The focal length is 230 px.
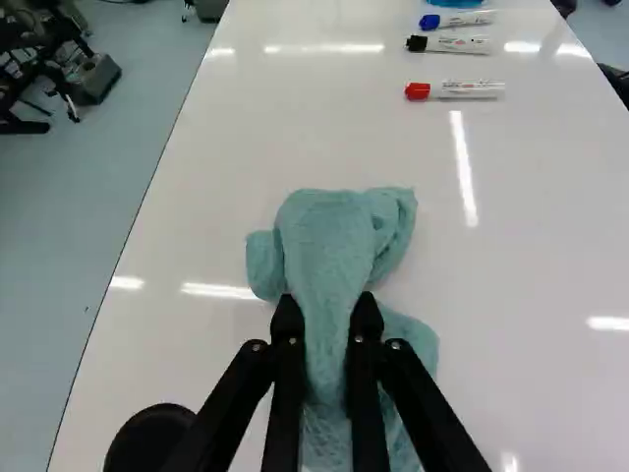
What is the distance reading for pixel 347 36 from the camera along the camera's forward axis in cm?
37.1

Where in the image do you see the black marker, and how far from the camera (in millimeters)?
(450,43), 331 millimeters

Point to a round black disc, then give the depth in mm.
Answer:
(151,438), 176 mm

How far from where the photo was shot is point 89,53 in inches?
60.13

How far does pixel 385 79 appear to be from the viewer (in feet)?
1.06

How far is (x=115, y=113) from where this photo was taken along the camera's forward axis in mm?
1530

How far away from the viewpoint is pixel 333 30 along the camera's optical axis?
1.244ft

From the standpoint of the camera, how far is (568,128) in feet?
0.90

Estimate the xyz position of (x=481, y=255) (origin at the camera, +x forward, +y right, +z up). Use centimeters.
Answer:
(22.0, 14.8, -0.9)

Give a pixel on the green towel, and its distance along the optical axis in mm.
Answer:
(339,231), 155 mm

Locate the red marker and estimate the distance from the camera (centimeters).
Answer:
[458, 90], 29.3 centimeters

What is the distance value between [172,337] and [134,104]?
2052 millimetres

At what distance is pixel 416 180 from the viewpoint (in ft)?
0.84

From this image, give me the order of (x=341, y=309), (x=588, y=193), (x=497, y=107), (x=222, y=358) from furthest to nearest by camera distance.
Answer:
1. (x=497, y=107)
2. (x=588, y=193)
3. (x=222, y=358)
4. (x=341, y=309)

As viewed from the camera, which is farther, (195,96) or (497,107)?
(195,96)

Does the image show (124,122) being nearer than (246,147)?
No

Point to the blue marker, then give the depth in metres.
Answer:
(458,19), 0.366 metres

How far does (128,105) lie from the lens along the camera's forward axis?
5.102ft

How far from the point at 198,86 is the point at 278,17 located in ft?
0.68

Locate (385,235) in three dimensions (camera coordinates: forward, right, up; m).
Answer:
(0.178, 0.047, 0.008)

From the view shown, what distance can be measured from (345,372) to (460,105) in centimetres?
34.3

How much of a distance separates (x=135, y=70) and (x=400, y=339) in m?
2.56
